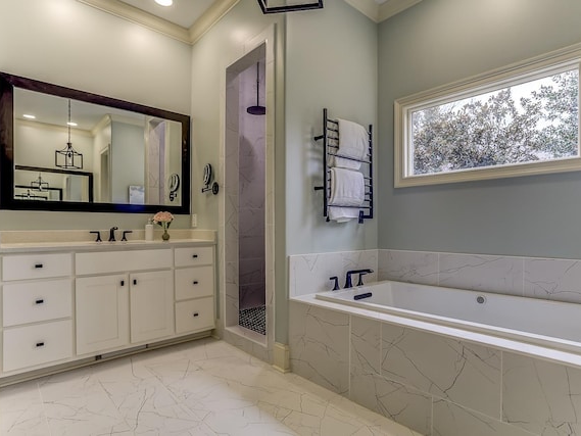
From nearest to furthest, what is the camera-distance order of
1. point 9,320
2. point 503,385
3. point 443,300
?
1. point 503,385
2. point 9,320
3. point 443,300

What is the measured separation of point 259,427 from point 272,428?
0.21 ft

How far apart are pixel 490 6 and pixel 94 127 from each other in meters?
3.22

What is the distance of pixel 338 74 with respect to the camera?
8.84ft

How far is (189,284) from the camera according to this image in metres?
2.87

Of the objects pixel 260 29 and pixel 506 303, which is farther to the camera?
pixel 260 29

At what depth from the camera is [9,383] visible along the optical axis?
2145 mm

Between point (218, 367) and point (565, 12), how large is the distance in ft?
10.8

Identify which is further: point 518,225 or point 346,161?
point 346,161

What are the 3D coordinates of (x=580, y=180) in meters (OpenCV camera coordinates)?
(1.77, -0.23, 1.94)

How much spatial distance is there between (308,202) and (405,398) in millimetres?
1400

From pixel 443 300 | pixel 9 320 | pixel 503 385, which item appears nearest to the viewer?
pixel 503 385

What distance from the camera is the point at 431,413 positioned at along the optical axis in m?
1.55

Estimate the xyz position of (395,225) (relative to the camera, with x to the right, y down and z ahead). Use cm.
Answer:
(94, 6, 290)

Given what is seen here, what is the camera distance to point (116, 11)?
2949 millimetres

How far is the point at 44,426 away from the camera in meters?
1.70

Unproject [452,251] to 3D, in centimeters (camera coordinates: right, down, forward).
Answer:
(127, 26, 253)

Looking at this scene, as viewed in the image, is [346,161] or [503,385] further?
[346,161]

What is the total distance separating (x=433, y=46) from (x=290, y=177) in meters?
1.64

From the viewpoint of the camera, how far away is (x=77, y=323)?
7.56ft

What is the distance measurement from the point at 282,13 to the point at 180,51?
149 centimetres

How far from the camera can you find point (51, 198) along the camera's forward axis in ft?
8.53

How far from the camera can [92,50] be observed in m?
2.83
